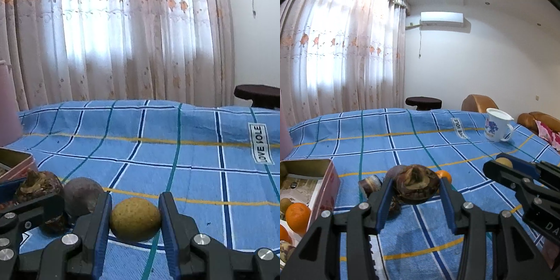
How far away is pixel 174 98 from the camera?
177.9 centimetres

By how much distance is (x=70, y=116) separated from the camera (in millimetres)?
506

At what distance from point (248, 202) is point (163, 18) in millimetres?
1612

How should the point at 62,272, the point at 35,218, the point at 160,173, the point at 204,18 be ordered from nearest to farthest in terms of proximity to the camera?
1. the point at 62,272
2. the point at 35,218
3. the point at 160,173
4. the point at 204,18

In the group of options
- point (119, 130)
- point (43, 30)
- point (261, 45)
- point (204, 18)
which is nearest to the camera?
point (119, 130)

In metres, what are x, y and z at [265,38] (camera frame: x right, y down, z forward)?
(1.408, -1.130, 1.910)

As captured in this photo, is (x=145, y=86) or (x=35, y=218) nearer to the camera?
(x=35, y=218)

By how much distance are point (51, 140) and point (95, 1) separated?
3.627 feet

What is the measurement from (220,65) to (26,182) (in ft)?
7.577

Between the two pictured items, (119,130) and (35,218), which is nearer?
(35,218)

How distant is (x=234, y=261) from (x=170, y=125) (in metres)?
0.363

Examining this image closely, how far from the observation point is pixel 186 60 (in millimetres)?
1792

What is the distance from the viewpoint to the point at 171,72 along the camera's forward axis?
5.483 feet

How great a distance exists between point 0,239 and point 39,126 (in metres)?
0.502

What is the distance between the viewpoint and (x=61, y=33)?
103.7 cm

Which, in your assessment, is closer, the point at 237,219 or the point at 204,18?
the point at 237,219

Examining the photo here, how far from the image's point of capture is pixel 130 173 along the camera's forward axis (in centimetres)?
32.2

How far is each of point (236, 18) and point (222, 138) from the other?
7.875 ft

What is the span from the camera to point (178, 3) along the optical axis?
5.086ft

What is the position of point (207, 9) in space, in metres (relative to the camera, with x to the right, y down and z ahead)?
(0.677, -1.297, 1.778)

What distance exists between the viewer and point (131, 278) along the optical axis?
159mm

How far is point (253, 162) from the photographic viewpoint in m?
0.321

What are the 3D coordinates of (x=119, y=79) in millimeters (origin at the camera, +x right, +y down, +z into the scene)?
(-140, -412, 1409)
